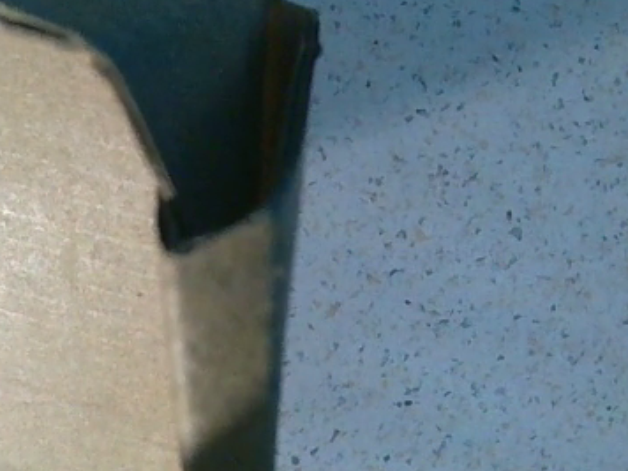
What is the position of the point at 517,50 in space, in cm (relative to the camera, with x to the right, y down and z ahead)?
(6.6, -6.1, 24.0)

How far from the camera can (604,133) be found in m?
0.26

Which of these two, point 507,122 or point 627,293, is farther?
point 627,293

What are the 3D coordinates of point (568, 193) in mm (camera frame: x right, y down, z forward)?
(88, -15, 253)

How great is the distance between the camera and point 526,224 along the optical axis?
24.9cm

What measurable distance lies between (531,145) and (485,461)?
112 millimetres

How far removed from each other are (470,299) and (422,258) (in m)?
0.02

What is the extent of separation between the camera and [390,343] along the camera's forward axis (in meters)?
0.23

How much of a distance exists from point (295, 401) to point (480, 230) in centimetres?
8.5

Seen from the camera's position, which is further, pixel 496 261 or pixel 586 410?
pixel 586 410

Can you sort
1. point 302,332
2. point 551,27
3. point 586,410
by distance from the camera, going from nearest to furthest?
point 302,332, point 551,27, point 586,410

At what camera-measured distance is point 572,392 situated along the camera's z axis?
264 millimetres

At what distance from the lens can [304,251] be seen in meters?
0.22

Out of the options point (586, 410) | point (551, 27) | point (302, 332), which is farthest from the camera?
point (586, 410)

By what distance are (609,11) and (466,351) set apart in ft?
0.41

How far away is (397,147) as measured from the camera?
0.748 ft

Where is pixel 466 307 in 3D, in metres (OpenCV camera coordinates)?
(0.051, 0.025, 0.244)

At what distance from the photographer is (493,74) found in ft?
0.78

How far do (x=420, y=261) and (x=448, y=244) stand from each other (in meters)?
0.01

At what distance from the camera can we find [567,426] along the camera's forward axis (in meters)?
0.26

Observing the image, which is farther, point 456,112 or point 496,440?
point 496,440

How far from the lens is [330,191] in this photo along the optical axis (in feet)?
0.73

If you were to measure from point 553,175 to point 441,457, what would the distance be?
0.10m
